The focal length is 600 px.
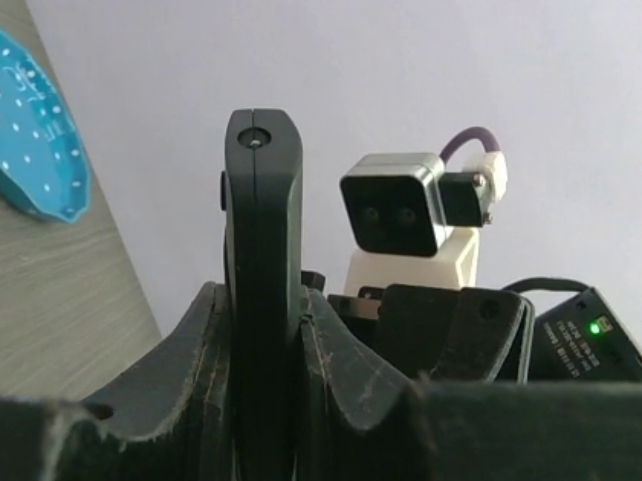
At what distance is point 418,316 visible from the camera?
0.241 metres

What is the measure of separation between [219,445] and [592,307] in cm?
24.2

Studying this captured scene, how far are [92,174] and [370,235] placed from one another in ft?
1.798

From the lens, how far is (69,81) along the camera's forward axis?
74.3 cm

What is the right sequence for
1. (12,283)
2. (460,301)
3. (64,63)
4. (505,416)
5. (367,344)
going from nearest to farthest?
1. (505,416)
2. (460,301)
3. (367,344)
4. (12,283)
5. (64,63)

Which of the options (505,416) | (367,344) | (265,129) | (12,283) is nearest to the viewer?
(505,416)

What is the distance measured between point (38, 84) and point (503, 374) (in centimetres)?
56.6

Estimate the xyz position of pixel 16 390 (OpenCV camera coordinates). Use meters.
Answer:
(-0.217, 0.107, 0.412)

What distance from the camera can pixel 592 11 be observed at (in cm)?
75.1

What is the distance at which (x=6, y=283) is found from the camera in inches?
17.65

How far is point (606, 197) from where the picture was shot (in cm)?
76.9

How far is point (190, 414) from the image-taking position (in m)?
0.071

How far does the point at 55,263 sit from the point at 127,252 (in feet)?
0.719

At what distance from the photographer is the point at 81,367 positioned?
51.3 centimetres

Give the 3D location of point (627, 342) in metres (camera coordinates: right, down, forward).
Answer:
(0.132, 0.044, 0.268)

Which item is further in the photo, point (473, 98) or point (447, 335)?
point (473, 98)

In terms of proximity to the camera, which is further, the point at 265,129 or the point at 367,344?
the point at 367,344

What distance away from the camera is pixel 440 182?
256mm

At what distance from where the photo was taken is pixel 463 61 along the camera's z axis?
75.4 centimetres

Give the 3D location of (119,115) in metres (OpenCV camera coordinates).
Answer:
(-0.257, -0.160, 0.747)

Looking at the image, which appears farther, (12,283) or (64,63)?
(64,63)

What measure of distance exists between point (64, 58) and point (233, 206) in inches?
29.79

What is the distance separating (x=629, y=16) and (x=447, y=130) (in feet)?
0.854
